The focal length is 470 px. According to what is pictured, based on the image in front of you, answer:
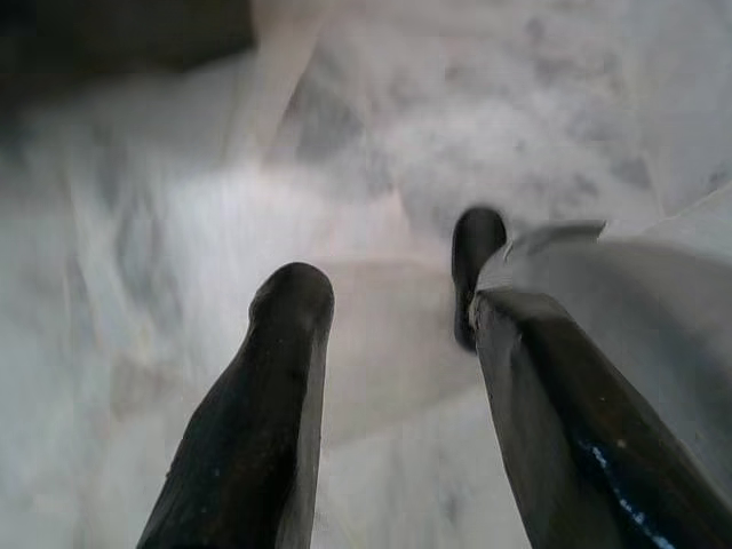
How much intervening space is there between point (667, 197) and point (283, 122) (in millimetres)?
512

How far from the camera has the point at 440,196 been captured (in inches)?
24.30

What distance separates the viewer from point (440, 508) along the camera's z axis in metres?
0.643

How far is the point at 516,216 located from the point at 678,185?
206 millimetres

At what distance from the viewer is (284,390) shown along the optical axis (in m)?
0.062

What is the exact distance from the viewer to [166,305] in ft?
2.171

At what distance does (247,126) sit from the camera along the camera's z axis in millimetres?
638

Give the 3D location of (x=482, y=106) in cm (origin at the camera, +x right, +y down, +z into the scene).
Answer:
(14.5, -21.7, 60.5)

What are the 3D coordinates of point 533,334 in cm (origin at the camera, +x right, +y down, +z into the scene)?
(2.6, 1.0, 7.3)

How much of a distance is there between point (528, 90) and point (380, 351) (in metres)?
0.395

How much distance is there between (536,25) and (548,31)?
16 mm

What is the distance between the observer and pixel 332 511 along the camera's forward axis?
2.170 feet

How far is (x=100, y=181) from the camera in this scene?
67.1 centimetres

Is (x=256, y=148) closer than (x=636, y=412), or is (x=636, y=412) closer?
(x=636, y=412)

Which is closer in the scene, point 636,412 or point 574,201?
point 636,412

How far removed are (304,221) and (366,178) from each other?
102 mm

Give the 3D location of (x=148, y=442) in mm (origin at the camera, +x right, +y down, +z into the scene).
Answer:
(-329, 250, 682)

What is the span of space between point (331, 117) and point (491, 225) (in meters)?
0.258

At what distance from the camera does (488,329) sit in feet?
0.308

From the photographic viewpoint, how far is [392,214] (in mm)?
625
